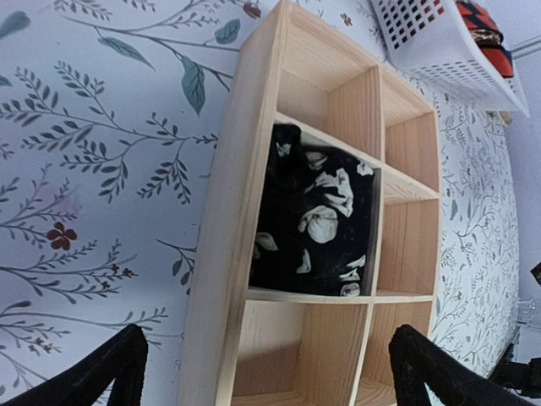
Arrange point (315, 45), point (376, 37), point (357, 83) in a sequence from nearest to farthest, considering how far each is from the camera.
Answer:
point (315, 45) → point (357, 83) → point (376, 37)

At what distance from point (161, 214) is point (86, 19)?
0.432 feet

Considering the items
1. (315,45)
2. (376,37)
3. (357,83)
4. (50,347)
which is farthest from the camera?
(376,37)

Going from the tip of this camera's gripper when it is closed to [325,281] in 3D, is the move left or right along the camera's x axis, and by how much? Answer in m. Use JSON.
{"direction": "right", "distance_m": 0.026}

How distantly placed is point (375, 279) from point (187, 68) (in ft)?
0.538

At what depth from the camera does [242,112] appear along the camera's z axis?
0.140 metres

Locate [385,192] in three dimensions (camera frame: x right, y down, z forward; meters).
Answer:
(0.083, -0.005, 0.191)

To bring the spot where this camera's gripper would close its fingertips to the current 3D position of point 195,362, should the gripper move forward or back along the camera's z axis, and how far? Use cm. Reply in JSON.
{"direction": "forward", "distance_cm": 2.4}

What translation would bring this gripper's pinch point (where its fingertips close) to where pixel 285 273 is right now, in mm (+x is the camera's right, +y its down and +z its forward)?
(7, -19, 28)

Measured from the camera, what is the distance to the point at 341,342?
14.8 cm

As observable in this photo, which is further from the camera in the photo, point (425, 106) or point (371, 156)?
point (425, 106)

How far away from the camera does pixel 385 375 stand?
0.586 ft

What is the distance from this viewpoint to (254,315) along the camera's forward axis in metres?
0.163

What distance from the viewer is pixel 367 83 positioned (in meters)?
0.175

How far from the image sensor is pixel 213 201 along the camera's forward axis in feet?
0.470

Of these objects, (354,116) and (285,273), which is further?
(354,116)

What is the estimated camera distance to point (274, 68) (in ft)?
0.406

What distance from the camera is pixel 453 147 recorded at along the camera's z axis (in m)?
0.337

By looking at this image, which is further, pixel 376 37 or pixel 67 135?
pixel 376 37

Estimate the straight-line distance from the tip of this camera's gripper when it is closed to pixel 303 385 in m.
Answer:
0.102

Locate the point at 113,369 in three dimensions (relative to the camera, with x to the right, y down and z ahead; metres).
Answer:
(-0.048, 0.053, 0.070)

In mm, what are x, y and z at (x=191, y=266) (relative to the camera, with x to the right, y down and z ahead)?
(-41, 37, 149)

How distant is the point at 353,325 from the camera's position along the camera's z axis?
0.471 ft

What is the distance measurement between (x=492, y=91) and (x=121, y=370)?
1.434ft

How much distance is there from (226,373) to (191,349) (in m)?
0.039

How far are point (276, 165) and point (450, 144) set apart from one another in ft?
1.077
